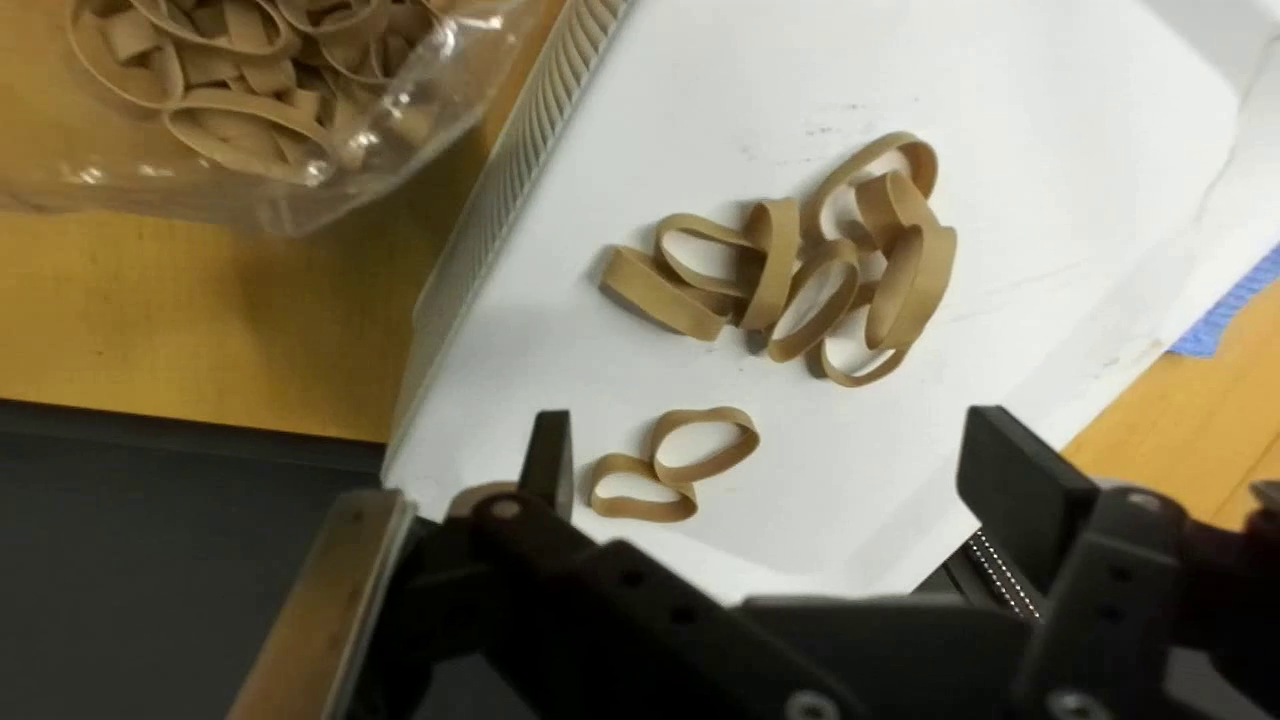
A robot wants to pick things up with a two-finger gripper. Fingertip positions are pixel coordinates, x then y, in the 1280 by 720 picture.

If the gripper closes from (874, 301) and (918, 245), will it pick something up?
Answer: No

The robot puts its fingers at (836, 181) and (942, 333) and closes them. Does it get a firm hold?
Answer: No

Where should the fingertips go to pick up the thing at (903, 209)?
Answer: [[837, 354], [957, 158]]

